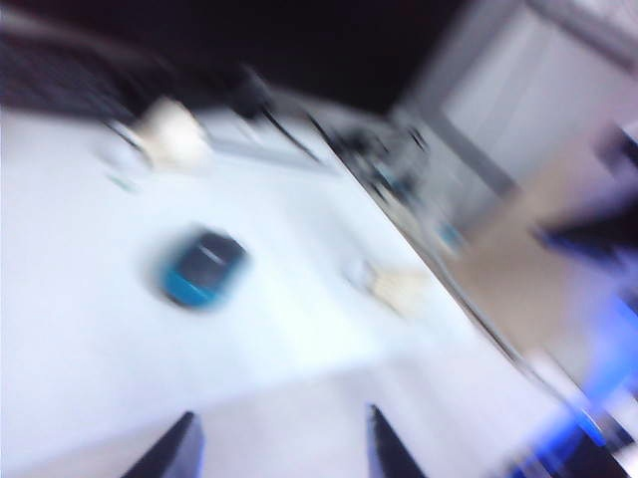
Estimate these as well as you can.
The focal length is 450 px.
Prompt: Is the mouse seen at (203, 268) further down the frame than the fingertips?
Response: no

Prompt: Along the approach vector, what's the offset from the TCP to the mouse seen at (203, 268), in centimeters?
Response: 22.8 centimeters

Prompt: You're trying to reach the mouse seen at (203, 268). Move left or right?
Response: left

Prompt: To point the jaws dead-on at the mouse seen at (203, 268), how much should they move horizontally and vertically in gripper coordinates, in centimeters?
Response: left by 8.8 centimeters, down by 10.8 centimeters

